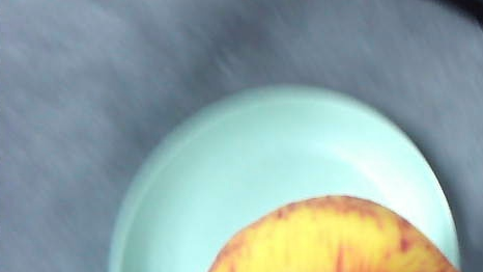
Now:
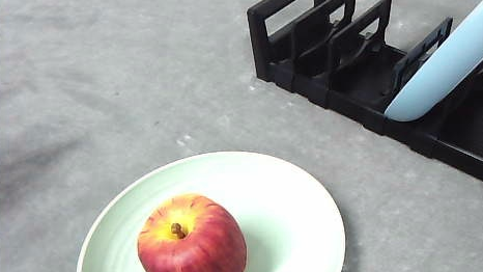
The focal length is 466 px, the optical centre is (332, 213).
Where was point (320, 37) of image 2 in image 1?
out of view
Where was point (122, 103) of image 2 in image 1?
[139, 2]
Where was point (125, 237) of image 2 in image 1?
[161, 229]
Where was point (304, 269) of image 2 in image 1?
out of view
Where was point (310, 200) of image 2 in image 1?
[403, 175]
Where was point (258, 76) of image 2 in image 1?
out of view
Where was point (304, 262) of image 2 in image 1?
hidden
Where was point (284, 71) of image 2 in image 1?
out of view
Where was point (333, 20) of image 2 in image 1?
out of view
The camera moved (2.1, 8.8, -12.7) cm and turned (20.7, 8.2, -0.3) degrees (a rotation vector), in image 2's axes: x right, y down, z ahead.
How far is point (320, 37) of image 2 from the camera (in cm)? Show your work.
In image 1: out of view, so can't triangulate
Depth by eye ≈ 50.1 cm
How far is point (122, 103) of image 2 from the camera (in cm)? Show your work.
In image 1: (139, 2)
Lens distortion: small
With the camera's turn undone = (139, 2) rotated by (-20.7, -8.2, 0.3) degrees = (78, 175)
Disparity in y = 175 − 103 = 72 px
Pixels from centre = 175 − 213 = -38 px
Depth = (focal length × move down − pixels from centre × move ahead) ÷ disparity = (466 × 8.8 − (-38) × (-12.7)) ÷ 72 = (4100.8 − 482.6) ÷ 72 = 3618.2 ÷ 72 = 50.3 cm
